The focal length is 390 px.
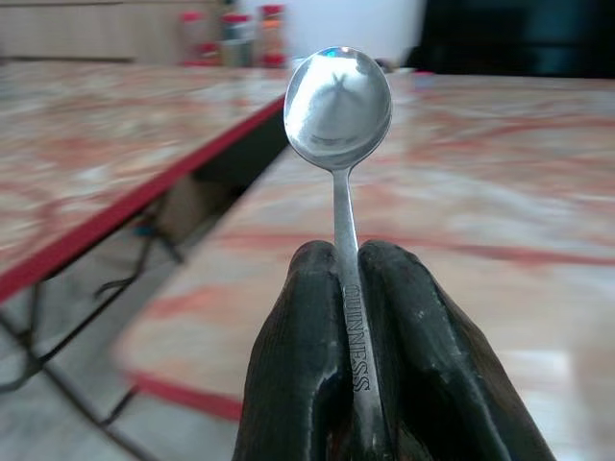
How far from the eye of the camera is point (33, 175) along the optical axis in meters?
0.390

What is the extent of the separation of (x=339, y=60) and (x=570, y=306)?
19.1cm

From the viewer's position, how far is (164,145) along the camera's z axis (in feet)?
1.525

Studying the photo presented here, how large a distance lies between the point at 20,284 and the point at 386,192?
28.7 centimetres

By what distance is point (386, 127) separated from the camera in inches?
5.43

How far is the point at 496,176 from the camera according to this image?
39.0 centimetres

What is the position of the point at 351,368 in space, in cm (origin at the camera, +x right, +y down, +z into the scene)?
(0.7, 2.3, 6.3)

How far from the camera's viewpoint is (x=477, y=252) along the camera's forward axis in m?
0.270

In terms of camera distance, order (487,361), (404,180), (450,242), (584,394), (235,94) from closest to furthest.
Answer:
(487,361)
(584,394)
(450,242)
(404,180)
(235,94)

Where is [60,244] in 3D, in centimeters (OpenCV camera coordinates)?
(-18.1, 1.3, 28.6)

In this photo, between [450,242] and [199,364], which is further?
[450,242]

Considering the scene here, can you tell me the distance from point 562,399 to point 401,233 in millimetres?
145

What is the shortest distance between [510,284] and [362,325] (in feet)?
0.660

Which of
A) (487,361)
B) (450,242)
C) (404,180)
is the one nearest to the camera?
(487,361)

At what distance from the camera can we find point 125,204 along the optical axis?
1.125 feet

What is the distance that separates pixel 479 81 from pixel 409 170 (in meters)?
0.649

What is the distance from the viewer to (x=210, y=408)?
17.9 cm

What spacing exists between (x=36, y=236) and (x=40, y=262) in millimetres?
28

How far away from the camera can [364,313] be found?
0.252ft

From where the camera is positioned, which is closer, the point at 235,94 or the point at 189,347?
the point at 189,347

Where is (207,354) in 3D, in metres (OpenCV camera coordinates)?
(-0.050, 0.063, 0.195)

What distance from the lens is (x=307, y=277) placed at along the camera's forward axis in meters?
0.075
